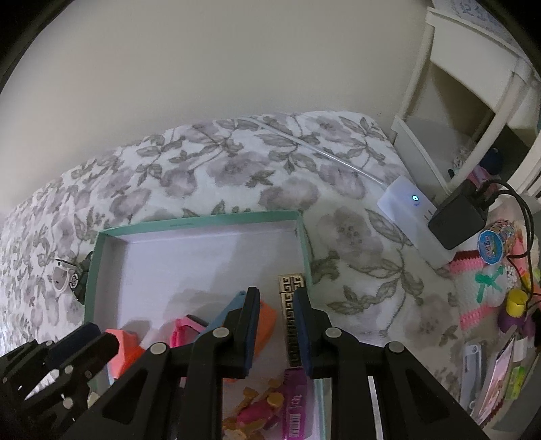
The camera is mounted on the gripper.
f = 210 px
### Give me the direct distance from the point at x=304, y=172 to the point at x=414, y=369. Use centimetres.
23.8 cm

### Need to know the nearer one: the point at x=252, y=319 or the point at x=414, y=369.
The point at x=414, y=369

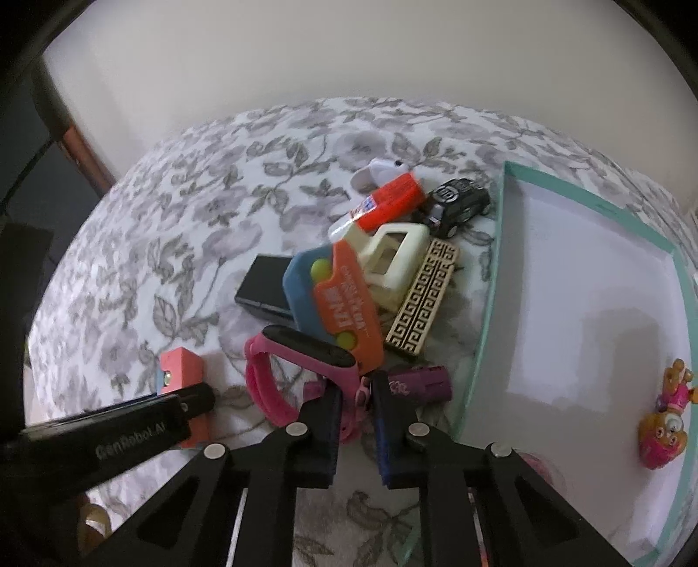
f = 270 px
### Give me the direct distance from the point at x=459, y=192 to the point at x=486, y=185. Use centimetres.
6.5 cm

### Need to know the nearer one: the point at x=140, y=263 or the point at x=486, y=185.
The point at x=486, y=185

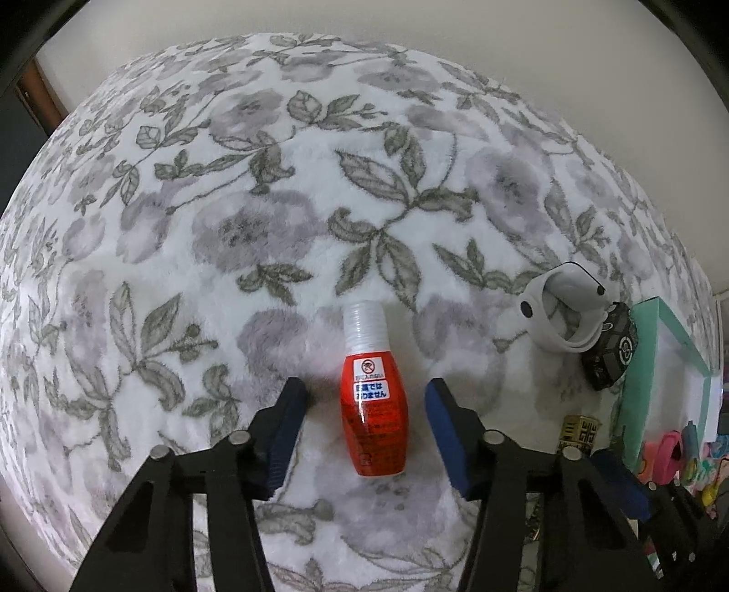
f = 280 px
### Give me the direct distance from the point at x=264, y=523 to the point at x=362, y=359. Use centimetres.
10.0 cm

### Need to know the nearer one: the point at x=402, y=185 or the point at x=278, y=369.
The point at x=278, y=369

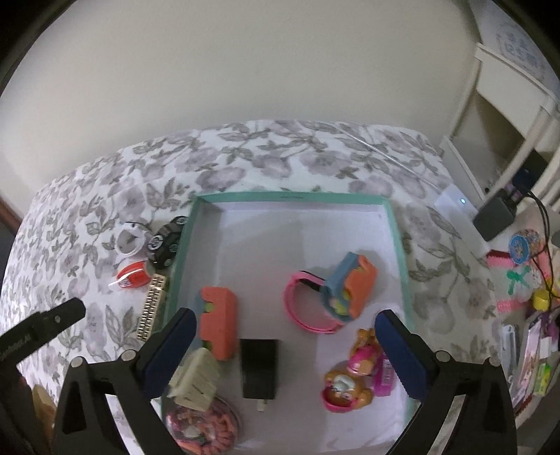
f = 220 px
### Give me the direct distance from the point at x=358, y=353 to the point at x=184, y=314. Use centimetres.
13.5 cm

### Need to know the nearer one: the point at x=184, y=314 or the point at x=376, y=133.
The point at x=184, y=314

